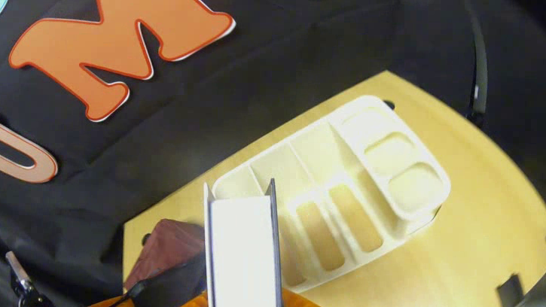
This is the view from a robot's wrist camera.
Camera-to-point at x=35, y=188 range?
42.7 centimeters.
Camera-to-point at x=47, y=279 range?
54.5 centimeters.
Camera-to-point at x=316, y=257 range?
43.9 centimeters.
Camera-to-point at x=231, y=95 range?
52.5 centimeters.
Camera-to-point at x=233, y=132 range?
62.6 centimeters.
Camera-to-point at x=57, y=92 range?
31.4 centimeters.
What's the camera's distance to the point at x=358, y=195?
49.9 centimeters.
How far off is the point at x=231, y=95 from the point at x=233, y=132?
13.2 centimeters.
